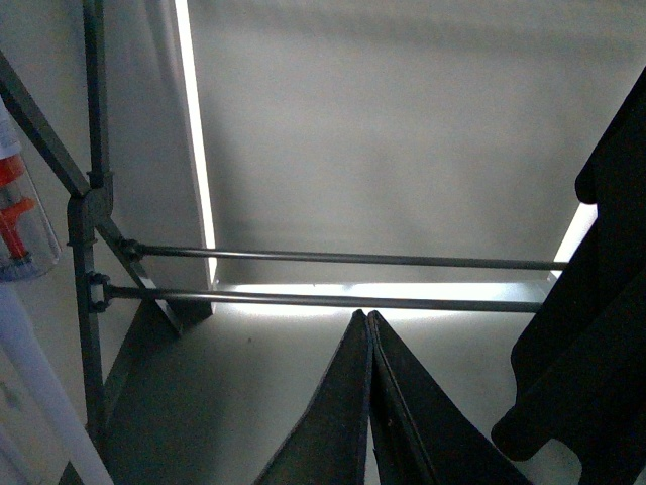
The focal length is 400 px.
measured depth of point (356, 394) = 7.0 cm
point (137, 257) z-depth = 107.7 cm
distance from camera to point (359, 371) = 7.6 cm
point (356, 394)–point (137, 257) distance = 112.5 cm
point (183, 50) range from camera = 110.2 cm
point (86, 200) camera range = 83.5 cm
